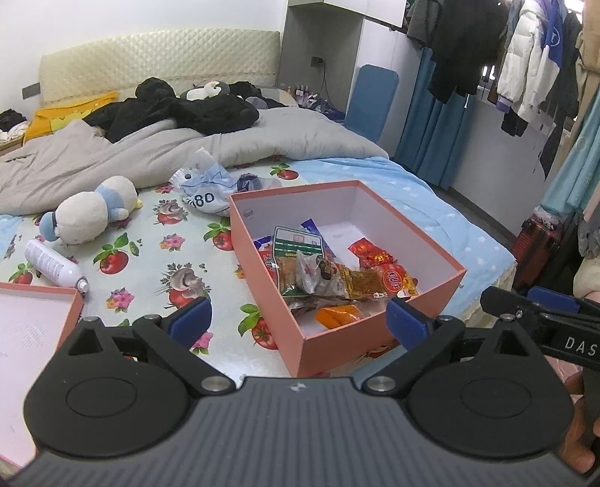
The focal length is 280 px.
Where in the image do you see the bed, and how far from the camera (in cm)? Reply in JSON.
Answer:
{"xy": [150, 270], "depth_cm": 49.2}

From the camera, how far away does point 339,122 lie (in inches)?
78.85

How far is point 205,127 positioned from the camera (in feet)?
2.982

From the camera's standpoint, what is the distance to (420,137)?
90.20 inches

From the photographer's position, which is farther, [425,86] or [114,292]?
[425,86]

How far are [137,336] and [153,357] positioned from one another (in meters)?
0.012

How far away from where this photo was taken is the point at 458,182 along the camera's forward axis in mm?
2223

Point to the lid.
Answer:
(33,318)

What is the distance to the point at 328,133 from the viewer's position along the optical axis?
1.040 metres

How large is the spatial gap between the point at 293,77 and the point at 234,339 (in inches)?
86.26

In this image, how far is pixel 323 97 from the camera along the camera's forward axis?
215.0cm

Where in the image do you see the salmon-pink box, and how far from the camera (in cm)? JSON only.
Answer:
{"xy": [406, 224], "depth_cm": 52.4}

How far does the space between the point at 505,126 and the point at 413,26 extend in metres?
0.818

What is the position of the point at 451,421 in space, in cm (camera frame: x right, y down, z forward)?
(3.1, 3.9, 4.2)

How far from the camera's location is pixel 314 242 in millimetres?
534

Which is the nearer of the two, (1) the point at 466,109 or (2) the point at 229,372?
(2) the point at 229,372

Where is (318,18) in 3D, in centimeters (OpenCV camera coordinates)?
(15.0, -176.5, 177.5)

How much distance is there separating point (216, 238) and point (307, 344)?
0.375 meters

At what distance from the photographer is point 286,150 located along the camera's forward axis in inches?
36.37

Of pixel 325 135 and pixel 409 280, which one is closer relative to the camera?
pixel 409 280
